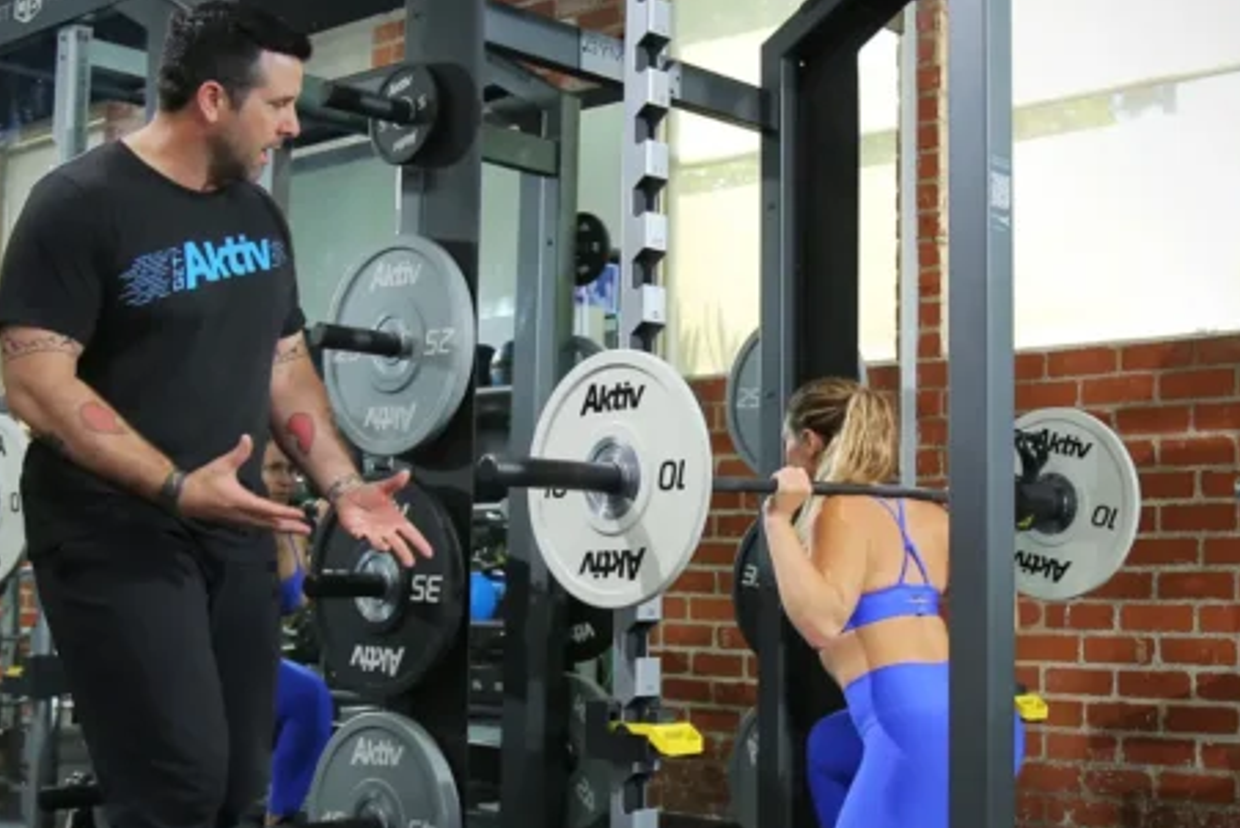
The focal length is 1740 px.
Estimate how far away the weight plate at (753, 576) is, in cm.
434.8
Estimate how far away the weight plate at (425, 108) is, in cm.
352.1
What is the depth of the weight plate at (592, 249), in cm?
501.6
